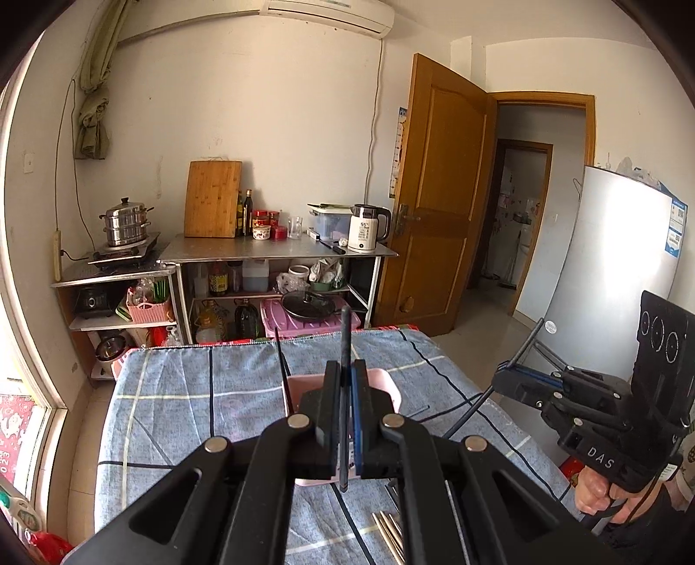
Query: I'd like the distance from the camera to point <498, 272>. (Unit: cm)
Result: 347.3 centimeters.
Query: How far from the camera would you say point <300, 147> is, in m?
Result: 1.391 meters.
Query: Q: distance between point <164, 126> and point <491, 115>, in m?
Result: 2.100 meters.
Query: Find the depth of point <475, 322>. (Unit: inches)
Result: 94.7 inches.
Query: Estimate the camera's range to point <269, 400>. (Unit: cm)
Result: 45.2 centimeters.
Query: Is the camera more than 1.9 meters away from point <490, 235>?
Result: Yes.
